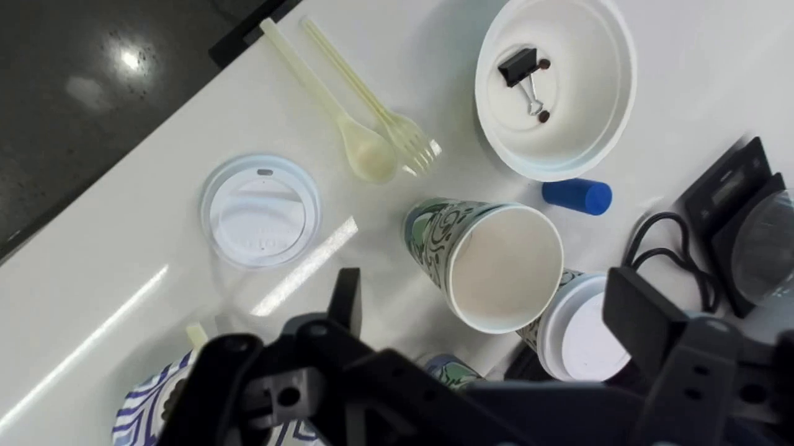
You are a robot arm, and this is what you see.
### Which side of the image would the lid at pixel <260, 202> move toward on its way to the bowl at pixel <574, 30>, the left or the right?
right

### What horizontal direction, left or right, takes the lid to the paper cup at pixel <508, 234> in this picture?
right

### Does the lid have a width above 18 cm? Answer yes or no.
no

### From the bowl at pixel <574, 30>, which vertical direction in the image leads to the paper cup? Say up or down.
down

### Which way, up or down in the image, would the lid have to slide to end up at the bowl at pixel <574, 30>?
up

